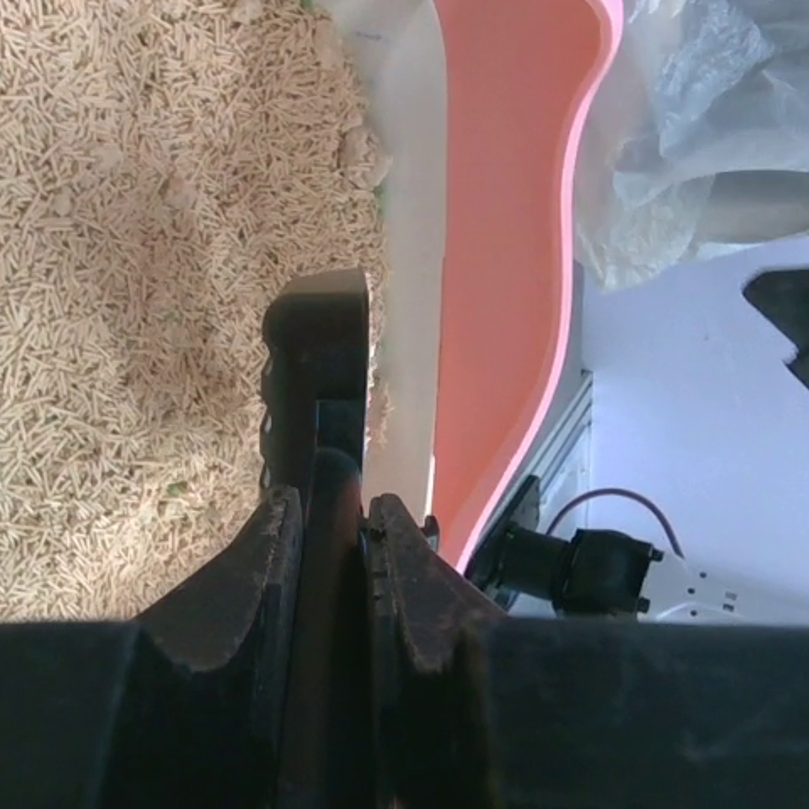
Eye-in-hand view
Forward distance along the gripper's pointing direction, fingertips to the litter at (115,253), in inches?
About 5.4 inches along the axis.
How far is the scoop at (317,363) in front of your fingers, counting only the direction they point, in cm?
Approx. 4.0 centimeters.
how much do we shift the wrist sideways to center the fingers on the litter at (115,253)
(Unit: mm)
81 millimeters left to line up with the litter at (115,253).
